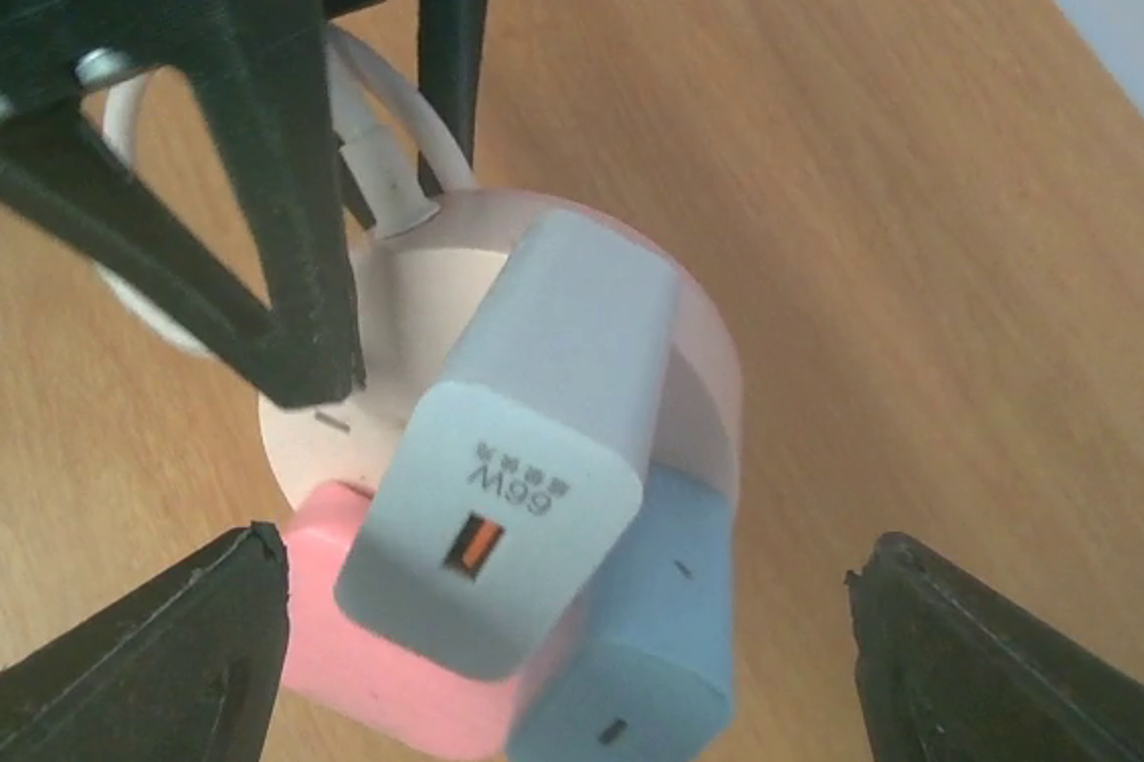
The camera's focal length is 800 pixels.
| the white plug near (512, 490) width (real) | 25 mm. |
| approx. length of the white plug near (512, 490) | 62 mm. |
